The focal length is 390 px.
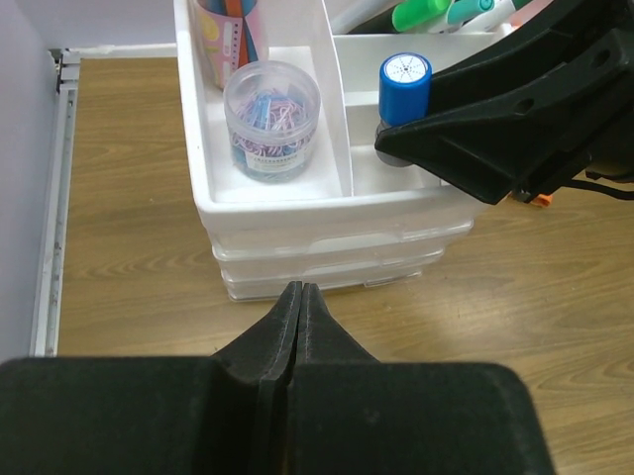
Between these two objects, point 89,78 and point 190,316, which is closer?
point 190,316

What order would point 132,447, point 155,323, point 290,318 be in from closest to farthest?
point 132,447
point 290,318
point 155,323

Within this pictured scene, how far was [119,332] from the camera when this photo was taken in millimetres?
418

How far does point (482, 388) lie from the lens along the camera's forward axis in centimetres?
3.2

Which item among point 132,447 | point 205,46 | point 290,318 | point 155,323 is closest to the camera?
point 132,447

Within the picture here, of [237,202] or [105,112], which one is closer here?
[237,202]

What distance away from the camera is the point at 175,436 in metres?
0.030

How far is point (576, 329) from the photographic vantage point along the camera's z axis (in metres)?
0.481

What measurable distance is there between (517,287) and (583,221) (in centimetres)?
15.7

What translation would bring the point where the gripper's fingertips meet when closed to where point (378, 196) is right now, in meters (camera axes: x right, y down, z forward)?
(0.046, -0.049, 0.108)

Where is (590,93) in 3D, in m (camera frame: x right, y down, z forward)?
(0.117, -0.064, 0.165)

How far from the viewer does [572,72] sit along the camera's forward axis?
167mm

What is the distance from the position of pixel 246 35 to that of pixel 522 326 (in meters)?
0.442

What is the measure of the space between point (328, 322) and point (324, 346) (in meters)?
0.017

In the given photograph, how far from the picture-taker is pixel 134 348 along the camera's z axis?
0.414m

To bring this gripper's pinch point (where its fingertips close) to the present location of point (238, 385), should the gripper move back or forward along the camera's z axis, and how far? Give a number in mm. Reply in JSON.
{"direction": "back", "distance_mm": 108}

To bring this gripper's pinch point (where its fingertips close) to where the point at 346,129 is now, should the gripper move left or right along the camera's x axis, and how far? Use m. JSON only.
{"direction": "right", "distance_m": 0.023}

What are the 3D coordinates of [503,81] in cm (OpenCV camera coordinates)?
(10.6, -9.2, 22.1)

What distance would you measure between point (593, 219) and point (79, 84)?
0.743m

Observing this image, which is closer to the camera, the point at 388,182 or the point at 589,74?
the point at 589,74

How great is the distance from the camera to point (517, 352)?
0.461m

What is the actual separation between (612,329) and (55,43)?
853mm

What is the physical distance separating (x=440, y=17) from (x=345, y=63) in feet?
0.230

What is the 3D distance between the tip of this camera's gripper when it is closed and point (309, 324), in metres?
0.049

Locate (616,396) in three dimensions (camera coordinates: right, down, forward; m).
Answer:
(0.353, 0.183, 0.456)

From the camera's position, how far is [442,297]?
476 millimetres

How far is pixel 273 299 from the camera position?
0.451m
